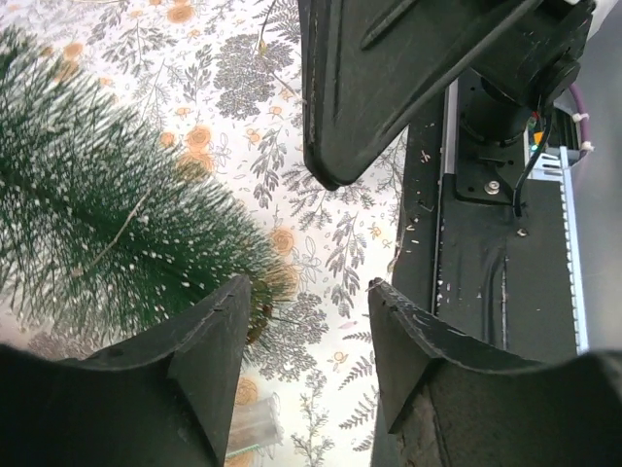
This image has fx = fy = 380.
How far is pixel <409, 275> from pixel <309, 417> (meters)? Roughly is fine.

It's about 0.16 meters.

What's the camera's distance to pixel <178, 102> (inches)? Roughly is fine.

Looks like 19 inches.

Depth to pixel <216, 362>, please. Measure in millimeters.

102 millimeters, roughly.

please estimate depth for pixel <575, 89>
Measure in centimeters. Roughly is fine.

43 centimeters or so.

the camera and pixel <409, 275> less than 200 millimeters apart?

No

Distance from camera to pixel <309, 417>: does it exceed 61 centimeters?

No

